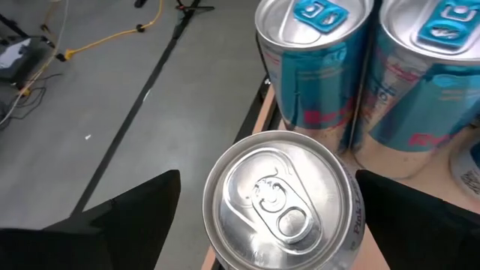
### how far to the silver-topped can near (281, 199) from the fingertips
0.026 m.

